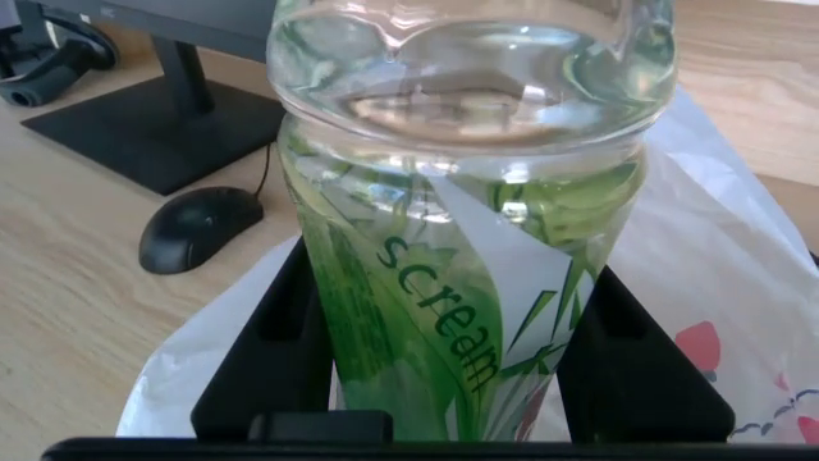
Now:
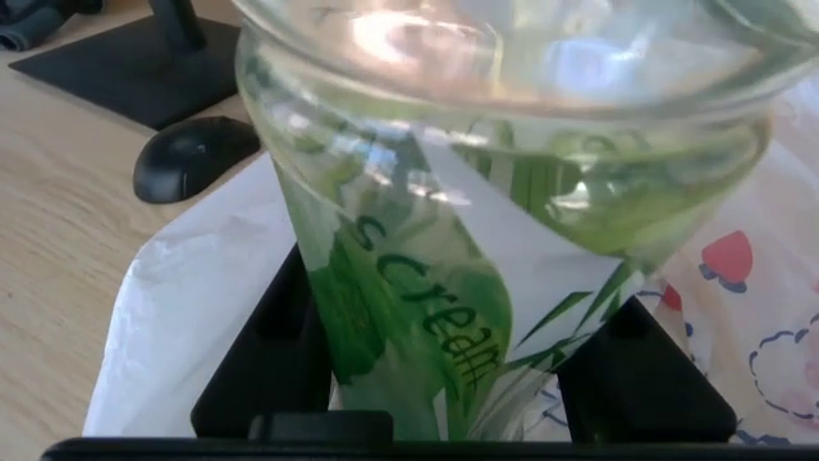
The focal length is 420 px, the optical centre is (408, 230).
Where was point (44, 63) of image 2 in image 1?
[55, 121]
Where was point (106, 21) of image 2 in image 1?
[118, 77]
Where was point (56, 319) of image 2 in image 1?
[55, 399]
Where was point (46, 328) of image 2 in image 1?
[44, 409]
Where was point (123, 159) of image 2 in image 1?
[128, 224]
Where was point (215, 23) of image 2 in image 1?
[223, 86]
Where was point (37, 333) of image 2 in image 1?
[34, 415]
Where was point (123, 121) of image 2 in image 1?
[130, 183]
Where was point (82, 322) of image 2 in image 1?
[81, 402]
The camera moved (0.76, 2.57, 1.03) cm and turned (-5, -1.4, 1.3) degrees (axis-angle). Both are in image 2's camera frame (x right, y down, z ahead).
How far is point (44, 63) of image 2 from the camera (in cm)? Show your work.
In image 1: (55, 121)
Lens distortion: small
Without the rotation = (55, 121) rotated by (5, 1.4, -1.3) degrees = (61, 92)
Disparity in y = 92 − 63 = 29 px
Pixels from centre = 92 − 230 = -138 px
Depth = (focal length × move down − pixels from centre × move ahead) ÷ disparity = (420 × 2.57 − (-138) × 1.03) ÷ 29 = (1079.4 − (-142.14)) ÷ 29 = 1221.54 ÷ 29 = 42.1 cm
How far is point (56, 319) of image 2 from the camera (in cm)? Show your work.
In image 1: (55, 399)
Lens distortion: small
Without the rotation = (55, 399) rotated by (5, 1.4, -1.3) degrees = (86, 362)
Disparity in y = 362 − 319 = 43 px
Pixels from centre = 362 − 230 = 132 px
Depth = (focal length × move down − pixels from centre × move ahead) ÷ disparity = (420 × 2.57 − 132 × 1.03) ÷ 43 = (1079.4 − 135.96) ÷ 43 = 943.44 ÷ 43 = 21.9 cm
